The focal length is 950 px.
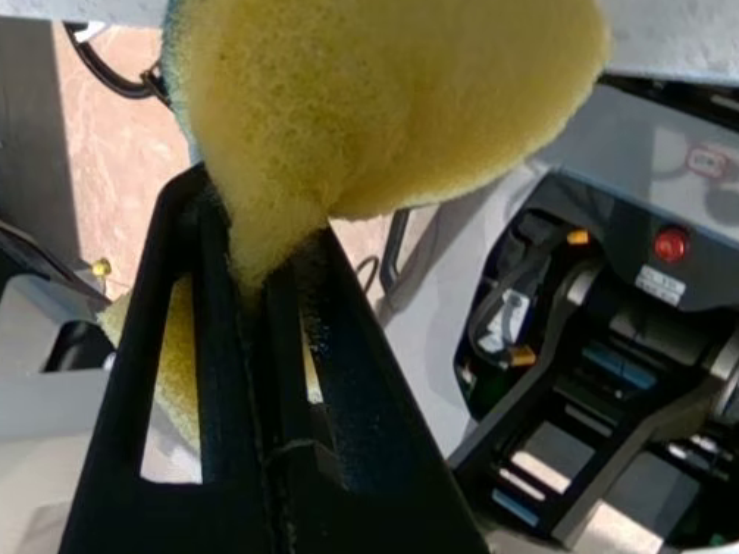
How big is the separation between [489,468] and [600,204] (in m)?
0.28

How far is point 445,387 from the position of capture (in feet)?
3.86

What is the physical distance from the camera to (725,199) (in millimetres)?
918

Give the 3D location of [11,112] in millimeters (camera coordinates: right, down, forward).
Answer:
(-807, -373, 2025)

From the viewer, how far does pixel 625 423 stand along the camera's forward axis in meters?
0.99

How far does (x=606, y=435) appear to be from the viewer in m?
0.99

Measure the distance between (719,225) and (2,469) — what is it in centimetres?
74.0

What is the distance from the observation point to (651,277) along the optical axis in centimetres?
98.5

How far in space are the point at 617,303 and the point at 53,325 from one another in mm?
676

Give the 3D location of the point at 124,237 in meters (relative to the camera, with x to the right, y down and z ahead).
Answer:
(-0.505, -0.080, 1.902)

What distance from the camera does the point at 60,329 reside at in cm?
50.8

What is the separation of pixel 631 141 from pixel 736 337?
21.8 cm

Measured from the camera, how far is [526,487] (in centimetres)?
96.5

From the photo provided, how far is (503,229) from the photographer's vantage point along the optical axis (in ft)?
3.53

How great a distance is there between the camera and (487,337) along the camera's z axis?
3.713ft

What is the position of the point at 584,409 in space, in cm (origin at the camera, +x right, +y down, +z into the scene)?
(20.5, 13.1, 102.2)

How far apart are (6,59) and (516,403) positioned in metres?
1.51
